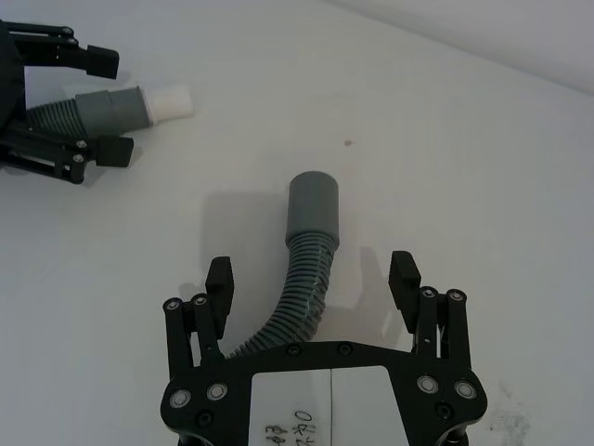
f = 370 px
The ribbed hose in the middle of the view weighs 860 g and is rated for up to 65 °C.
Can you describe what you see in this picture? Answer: Two black grippers are over a white surface, with a ribbed grey-green hose end between the fingers of the near one and another hose with a white tip by the one at upper left.
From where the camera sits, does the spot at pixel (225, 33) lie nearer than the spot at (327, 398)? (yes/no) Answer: No.
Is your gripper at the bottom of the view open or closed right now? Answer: It is open.
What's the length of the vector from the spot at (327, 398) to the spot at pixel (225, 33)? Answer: It comes to 280 mm.
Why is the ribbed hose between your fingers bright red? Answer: It isn't red; it's grey-green.
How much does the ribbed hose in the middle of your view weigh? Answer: The ribbed hose weighs 860 g.
